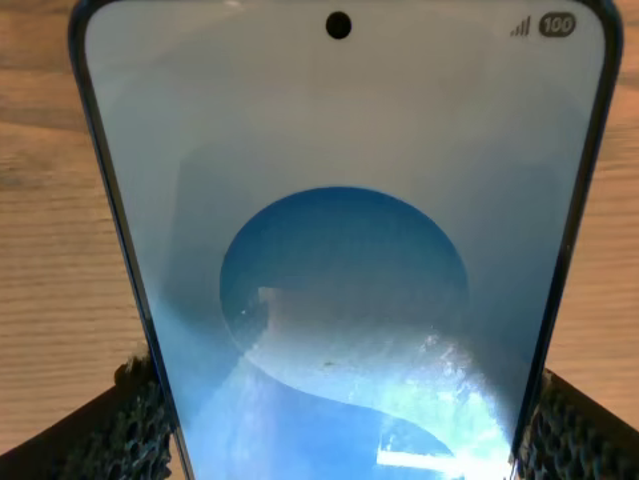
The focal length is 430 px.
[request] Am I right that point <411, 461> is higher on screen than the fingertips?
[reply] No.
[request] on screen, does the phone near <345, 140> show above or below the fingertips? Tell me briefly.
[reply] In the picture, the phone near <345, 140> is above the fingertips.
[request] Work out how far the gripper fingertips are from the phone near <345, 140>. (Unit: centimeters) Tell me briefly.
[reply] The Euclidean distance from the gripper fingertips to the phone near <345, 140> is 5.7 centimeters.
